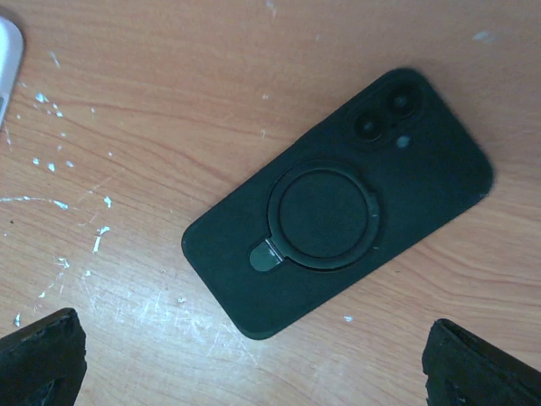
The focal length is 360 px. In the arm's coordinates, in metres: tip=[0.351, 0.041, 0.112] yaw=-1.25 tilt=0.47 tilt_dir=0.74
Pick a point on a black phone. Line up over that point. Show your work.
Black phone: at (391, 167)
Where the gripper would land: (293, 259)
Error right in the image ≈ 0.048 m
Error up in the image ≈ 0.046 m
Image right, in the arm's axes = (cos(yaw), sin(yaw)) = (cos(-1.25), sin(-1.25)) = (0.315, -0.949)
Image up, in the arm's axes = (-sin(yaw), cos(yaw)) = (0.949, 0.315)
Move = error right × image right + error up × image up = 0.048 × (0.315, -0.949) + 0.046 × (0.949, 0.315) = (0.059, -0.031) m
Goal = tip + move = (0.351, 0.041) + (0.059, -0.031) = (0.410, 0.010) m
Length of the move = √(0.059² + (-0.031)²) = 0.067 m
Lined up before moving (within 0.02 m)? 0.067 ≥ 0.02, so no
